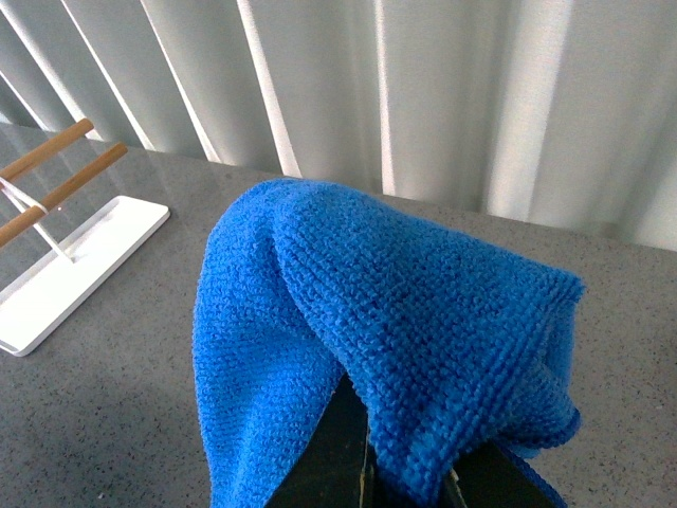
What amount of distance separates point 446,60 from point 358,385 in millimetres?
428

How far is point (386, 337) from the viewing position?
0.229ft

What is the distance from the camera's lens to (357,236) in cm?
8.3

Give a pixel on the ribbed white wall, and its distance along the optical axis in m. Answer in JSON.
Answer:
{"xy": [444, 95], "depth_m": 0.449}

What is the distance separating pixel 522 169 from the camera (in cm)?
44.4

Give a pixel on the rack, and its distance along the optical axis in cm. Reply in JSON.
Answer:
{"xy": [79, 259], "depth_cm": 55.3}

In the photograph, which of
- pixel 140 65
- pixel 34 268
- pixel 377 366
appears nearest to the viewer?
pixel 377 366

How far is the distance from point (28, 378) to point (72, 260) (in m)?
0.168

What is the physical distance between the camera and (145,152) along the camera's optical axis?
75.1 cm

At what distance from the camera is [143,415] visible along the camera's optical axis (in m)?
0.384

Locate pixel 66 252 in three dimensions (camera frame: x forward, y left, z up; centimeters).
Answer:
(56.9, 37.1, 0.9)

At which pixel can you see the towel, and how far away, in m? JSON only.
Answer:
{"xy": [391, 319], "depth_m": 0.071}

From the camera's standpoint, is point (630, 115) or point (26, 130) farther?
point (26, 130)

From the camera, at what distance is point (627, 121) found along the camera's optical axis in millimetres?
389

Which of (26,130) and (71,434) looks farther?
(26,130)

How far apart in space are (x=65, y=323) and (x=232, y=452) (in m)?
0.465

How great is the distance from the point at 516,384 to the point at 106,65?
2.378 feet

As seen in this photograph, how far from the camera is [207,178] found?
65.7cm

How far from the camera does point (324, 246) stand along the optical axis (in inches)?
3.21

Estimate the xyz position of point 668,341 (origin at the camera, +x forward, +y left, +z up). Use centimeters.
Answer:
(36.1, -28.5, -7.1)
